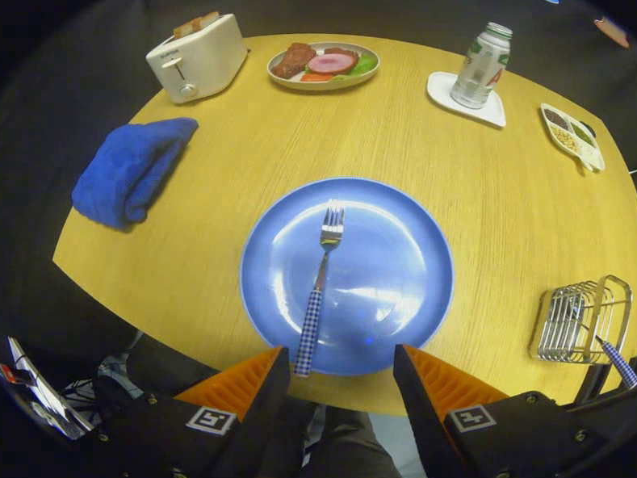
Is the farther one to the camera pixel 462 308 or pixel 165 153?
pixel 165 153

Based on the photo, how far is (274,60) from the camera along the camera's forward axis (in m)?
0.40

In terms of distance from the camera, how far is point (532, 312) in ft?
0.73

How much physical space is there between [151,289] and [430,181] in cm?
38.5

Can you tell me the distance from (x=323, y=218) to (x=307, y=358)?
16.1 cm

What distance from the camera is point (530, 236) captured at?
0.835 feet

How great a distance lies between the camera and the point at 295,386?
0.23 meters

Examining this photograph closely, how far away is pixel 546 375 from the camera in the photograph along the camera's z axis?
0.19 m

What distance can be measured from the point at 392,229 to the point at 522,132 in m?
0.34

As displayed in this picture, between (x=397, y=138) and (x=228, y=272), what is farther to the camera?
(x=397, y=138)

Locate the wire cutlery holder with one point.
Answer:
(580,320)

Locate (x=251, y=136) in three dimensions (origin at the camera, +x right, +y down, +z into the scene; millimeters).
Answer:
(-102, -174, 358)

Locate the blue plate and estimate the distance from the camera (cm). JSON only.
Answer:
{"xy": [402, 303], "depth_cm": 24.0}

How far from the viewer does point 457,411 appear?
62 millimetres

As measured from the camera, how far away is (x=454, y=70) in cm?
39.8

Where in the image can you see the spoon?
(617, 361)

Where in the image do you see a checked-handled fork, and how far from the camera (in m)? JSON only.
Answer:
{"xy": [321, 287], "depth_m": 0.242}

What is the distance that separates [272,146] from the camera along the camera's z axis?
34.3 cm

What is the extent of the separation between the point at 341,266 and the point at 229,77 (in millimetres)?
460

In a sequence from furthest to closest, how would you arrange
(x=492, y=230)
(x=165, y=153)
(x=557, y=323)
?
(x=165, y=153) > (x=492, y=230) > (x=557, y=323)

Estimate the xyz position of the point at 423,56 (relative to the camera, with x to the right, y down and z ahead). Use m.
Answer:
(0.222, -0.486, 0.430)
